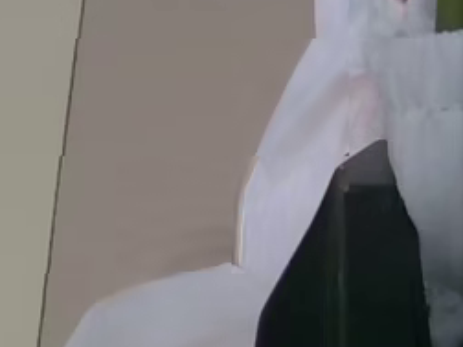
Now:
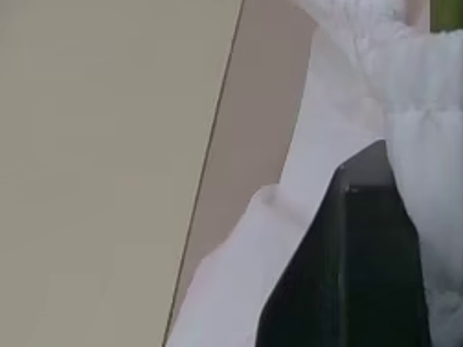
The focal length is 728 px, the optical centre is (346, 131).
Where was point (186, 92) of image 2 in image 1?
[32, 66]
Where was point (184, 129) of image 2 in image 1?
[33, 107]
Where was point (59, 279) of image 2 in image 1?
out of view
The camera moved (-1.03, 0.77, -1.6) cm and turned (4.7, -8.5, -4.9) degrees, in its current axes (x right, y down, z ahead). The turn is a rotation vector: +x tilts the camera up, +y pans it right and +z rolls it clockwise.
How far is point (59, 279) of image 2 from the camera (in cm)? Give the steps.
In image 1: out of view, so can't triangulate
Depth ~ 31.7 cm
